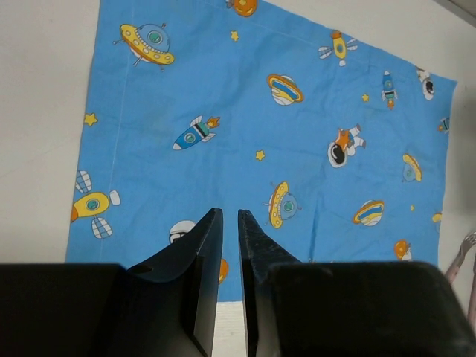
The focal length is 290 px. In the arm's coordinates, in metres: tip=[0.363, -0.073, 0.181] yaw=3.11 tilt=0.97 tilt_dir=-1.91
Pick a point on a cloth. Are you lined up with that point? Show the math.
Cloth: pixel (232, 105)
Going straight down, the gripper lands at: (168, 201)
Error right in the picture: about 0.072 m
Error up in the picture: about 0.106 m
Picture right, in the arm's axes = (cos(yaw), sin(yaw)) = (cos(3.11), sin(3.11)) = (-1.000, 0.032)
Picture up, in the arm's axes = (-sin(yaw), cos(yaw)) = (-0.032, -1.000)
Move = error right * picture right + error up * picture up = 0.072 * (-1.000, 0.032) + 0.106 * (-0.032, -1.000) = (-0.075, -0.104) m
Target = tip + move = (0.363, -0.073) + (-0.075, -0.104) = (0.288, -0.177) m
Distance to move = sqrt((-0.075)^2 + (-0.104)^2) = 0.128 m
Lined up (within 0.02 m)? 0.128 >= 0.02, so no
